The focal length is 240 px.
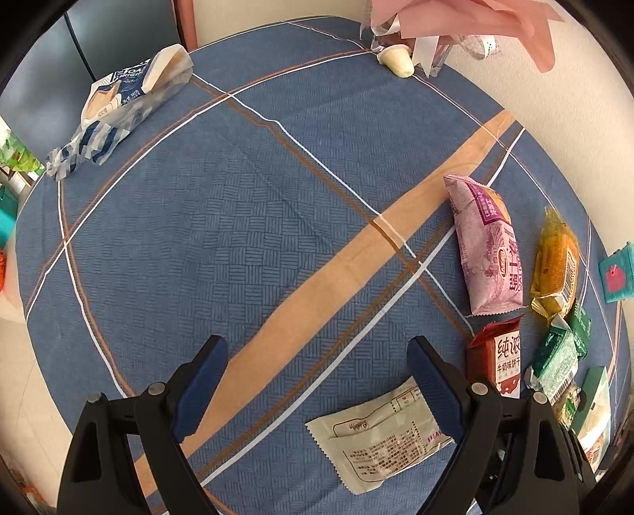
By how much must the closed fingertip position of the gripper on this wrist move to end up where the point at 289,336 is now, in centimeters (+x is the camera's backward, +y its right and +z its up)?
(-0.3, -1.5, -0.1)

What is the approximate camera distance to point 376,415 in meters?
0.111

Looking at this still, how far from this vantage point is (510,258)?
0.400ft

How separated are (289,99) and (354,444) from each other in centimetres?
27.3

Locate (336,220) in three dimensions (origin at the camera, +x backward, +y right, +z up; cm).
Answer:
(-15.4, 1.3, 3.3)

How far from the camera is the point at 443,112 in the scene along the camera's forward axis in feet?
0.670

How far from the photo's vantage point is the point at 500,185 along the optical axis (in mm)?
181

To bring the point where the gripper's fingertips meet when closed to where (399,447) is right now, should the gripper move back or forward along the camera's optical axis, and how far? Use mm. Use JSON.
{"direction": "back", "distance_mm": 25}

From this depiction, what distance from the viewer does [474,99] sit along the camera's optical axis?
0.231m

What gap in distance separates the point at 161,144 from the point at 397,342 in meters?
0.247

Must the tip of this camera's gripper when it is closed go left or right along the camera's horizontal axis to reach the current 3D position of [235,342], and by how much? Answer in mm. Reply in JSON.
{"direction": "left", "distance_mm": 46}

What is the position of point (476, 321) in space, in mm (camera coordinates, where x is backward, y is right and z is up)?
(-144, 115, -35)

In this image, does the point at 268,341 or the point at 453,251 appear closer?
the point at 268,341

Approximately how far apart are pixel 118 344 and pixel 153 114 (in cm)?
23.0

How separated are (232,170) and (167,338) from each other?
0.123 meters

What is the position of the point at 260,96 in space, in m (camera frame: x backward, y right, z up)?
(-0.186, -0.053, 0.169)

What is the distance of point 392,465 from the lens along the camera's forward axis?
3.98 inches

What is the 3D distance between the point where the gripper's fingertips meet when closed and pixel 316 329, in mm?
6

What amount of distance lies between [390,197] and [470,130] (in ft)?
0.548

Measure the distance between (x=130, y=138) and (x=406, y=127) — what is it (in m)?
0.275

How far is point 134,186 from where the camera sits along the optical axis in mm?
152

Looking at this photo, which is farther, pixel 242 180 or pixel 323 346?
pixel 242 180

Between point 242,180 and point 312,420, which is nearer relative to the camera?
point 312,420

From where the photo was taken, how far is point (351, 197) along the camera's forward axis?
160mm

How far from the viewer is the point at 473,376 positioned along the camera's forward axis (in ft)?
0.413
